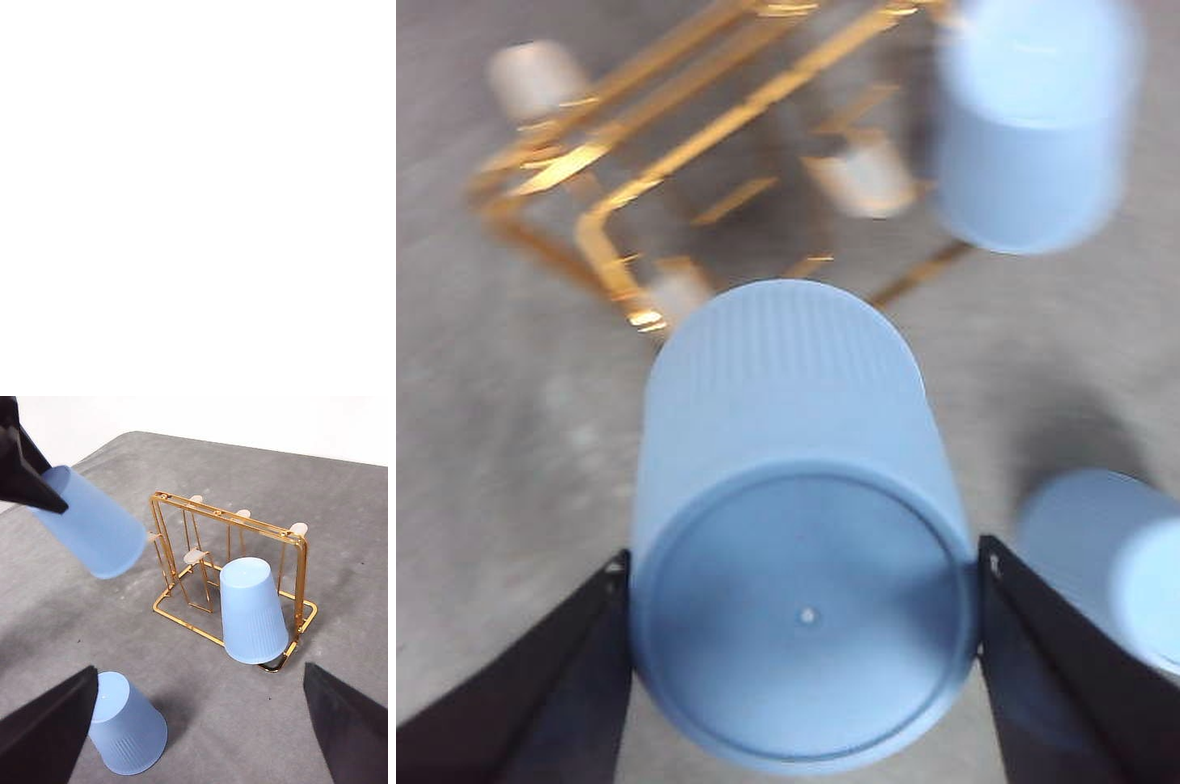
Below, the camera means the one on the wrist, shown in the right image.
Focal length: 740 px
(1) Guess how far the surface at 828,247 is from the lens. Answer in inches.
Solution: 15.7 inches
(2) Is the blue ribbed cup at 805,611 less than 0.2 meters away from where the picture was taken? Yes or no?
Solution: Yes
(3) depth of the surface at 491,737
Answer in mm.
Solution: 75 millimeters
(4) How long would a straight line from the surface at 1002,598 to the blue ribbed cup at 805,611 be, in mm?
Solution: 34 millimeters
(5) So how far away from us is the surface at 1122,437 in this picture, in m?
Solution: 0.376 meters
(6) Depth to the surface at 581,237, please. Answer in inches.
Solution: 16.2 inches
